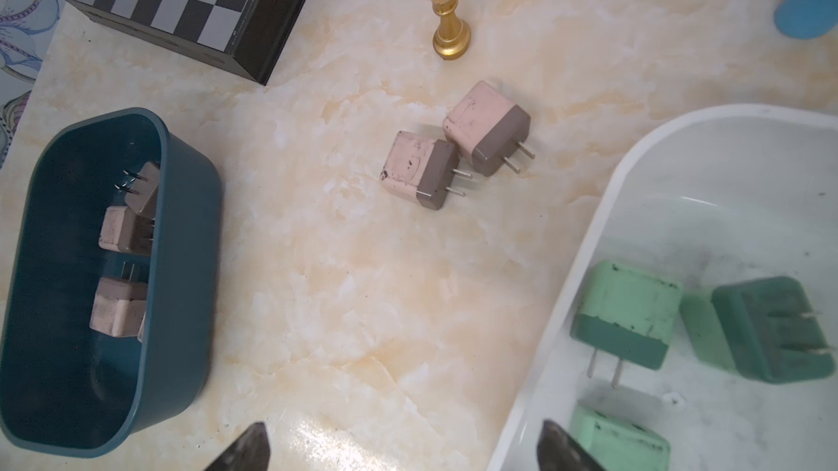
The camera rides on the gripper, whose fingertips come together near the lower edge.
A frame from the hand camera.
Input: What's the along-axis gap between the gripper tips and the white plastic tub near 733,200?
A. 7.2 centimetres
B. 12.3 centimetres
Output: B
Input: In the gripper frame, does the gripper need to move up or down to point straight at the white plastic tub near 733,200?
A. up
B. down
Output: A
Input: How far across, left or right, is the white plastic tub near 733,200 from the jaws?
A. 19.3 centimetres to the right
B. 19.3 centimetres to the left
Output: A
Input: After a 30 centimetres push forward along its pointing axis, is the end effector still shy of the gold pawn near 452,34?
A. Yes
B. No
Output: B
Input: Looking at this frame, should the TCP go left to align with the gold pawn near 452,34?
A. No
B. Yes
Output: A
